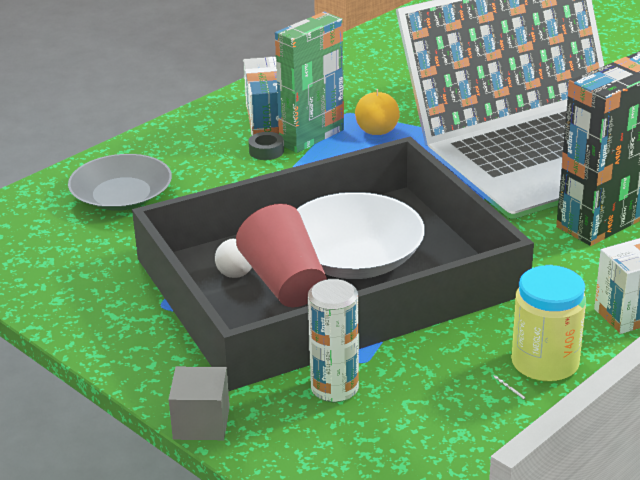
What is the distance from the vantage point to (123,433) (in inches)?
95.81

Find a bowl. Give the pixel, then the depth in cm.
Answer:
(361, 233), 175.7 cm

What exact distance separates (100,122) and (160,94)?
20.4 cm

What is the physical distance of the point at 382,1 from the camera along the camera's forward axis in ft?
10.323

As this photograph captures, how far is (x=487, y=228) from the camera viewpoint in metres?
1.684

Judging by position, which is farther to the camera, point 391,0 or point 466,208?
point 391,0

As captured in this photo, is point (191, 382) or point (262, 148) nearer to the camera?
point (191, 382)

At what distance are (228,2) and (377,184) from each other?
91.93 inches

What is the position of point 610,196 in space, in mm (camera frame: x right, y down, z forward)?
(369, -55, 1717)

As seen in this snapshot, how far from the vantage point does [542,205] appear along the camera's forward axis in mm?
1806

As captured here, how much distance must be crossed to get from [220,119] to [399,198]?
35.7 centimetres

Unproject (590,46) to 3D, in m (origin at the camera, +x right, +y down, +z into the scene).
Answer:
(0.410, -0.293, 2.048)

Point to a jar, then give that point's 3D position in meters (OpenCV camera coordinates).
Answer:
(548, 323), at (0.247, 0.090, 1.461)

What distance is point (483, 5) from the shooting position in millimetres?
1971

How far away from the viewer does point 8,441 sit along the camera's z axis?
2422mm

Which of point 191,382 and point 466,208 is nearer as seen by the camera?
point 191,382

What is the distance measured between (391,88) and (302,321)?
2.341 ft

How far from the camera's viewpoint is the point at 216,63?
370.7cm

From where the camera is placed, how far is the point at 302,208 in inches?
68.52
